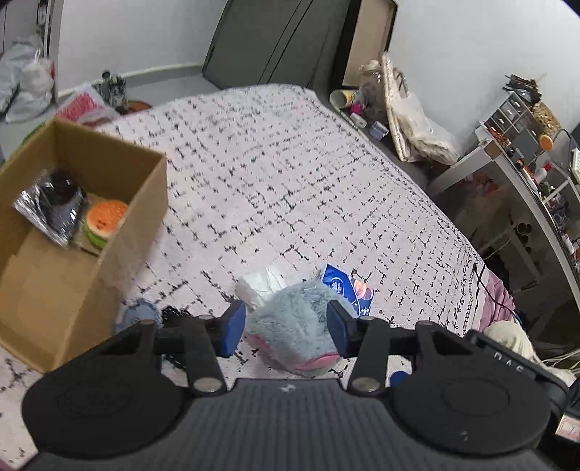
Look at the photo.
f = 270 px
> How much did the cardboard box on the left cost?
Cannot be determined from the photo
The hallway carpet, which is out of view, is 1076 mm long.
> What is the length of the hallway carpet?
The hallway carpet is 1076 mm long.
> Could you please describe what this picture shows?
A black gripper is positioned over a white floral-patterned fabric on which a grey-blue soft object lies, with an open cardboard box to the left and assorted items around the edges.
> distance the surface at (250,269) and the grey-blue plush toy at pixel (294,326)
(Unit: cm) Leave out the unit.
9.8
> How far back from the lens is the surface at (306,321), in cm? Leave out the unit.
21.6
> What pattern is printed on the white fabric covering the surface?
Small dark floral sprigs
